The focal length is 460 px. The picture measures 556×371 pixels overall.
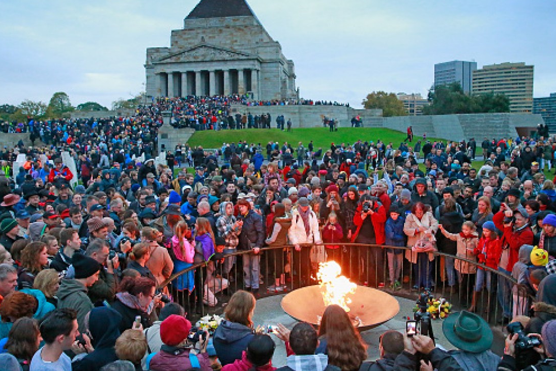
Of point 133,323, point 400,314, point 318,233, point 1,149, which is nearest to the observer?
point 133,323

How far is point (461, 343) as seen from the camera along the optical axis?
422 centimetres

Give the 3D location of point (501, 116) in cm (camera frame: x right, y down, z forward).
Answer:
(2040, -628, 4213)

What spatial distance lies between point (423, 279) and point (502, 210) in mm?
2263

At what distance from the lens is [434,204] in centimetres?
1151

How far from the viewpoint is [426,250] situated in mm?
9512

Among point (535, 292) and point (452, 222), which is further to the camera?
point (452, 222)

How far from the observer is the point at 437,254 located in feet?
30.2

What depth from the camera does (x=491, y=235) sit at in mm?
8899

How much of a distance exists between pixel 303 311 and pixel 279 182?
6738 millimetres

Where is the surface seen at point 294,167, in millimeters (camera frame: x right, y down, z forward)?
(679, -764, 19290)

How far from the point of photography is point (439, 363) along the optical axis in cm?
399

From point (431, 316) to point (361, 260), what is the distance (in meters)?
2.59

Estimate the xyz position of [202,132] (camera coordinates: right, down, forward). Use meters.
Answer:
(-6.70, -4.76, 41.31)

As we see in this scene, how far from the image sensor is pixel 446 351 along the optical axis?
4.19 m

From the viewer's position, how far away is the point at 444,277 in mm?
10334

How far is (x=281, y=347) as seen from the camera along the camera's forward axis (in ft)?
25.1

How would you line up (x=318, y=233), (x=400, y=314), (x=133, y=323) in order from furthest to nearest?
(x=318, y=233) > (x=400, y=314) > (x=133, y=323)

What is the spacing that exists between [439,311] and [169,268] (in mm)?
4908

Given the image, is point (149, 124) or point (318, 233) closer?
point (318, 233)

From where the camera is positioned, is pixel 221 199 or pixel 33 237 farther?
pixel 221 199

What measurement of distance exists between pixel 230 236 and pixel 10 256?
4329 millimetres

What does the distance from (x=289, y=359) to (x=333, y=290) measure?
4.10 meters
